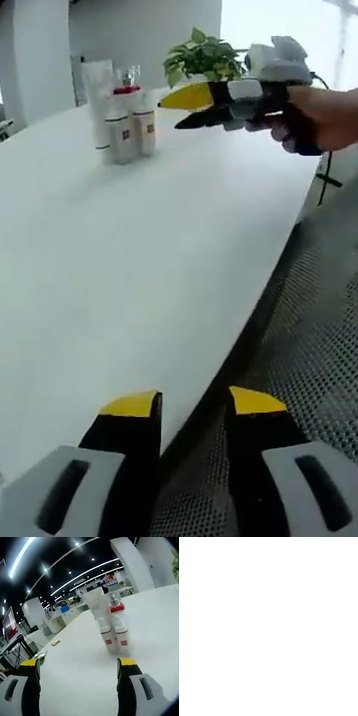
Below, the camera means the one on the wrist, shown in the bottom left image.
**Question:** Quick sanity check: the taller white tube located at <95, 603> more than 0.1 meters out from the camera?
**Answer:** Yes.

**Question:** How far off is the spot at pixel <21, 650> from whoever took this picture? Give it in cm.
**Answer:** About 119.2 centimeters from the camera.

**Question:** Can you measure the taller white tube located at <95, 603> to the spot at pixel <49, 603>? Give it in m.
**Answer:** 5.947 meters or so.

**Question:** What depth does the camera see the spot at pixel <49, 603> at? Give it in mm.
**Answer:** Close to 5108 millimeters.

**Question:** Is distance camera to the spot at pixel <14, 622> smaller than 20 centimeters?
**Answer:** No.

